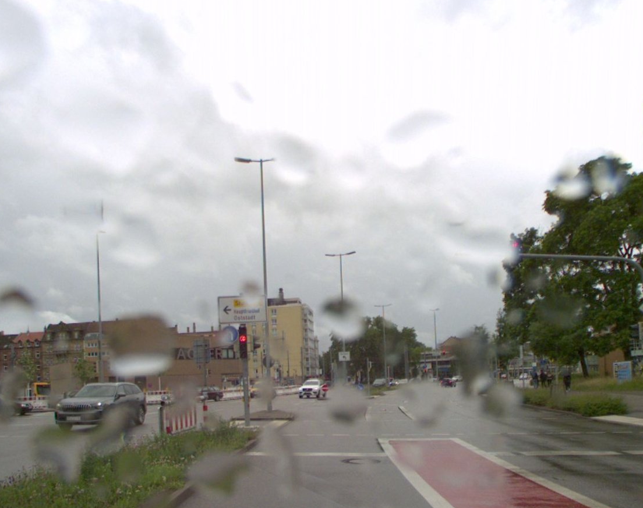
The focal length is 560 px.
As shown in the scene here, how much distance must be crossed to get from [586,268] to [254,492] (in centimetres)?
4926

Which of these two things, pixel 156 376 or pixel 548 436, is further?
pixel 156 376

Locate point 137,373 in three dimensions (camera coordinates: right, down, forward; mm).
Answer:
(-21060, 13241, 62382)

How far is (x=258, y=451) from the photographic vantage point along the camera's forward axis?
11.6 meters

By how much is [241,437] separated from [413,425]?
7.54 m

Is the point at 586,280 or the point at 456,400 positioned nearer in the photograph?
the point at 456,400

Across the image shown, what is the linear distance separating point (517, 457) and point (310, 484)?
487cm

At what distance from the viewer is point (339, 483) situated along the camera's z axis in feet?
25.4

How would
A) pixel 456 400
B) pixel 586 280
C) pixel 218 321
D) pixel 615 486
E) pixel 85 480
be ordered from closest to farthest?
pixel 85 480
pixel 615 486
pixel 218 321
pixel 456 400
pixel 586 280

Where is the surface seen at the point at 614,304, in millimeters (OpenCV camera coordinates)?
(23622, 4192, 47101)

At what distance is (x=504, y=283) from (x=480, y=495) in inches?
2177

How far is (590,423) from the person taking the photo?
17977 millimetres

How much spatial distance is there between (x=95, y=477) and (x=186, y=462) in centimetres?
181

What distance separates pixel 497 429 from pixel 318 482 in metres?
10.4

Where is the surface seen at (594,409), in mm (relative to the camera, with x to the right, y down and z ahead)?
(10302, 5809, 21115)

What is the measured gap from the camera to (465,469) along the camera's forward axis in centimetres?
901

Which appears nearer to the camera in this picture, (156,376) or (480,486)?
(480,486)

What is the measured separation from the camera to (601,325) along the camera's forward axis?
47.2m

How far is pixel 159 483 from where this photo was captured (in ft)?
23.0

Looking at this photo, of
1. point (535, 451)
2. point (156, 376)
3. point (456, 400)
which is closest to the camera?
point (535, 451)

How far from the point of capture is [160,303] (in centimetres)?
1890

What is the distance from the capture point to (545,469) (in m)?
9.03

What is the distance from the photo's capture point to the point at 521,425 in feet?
58.7
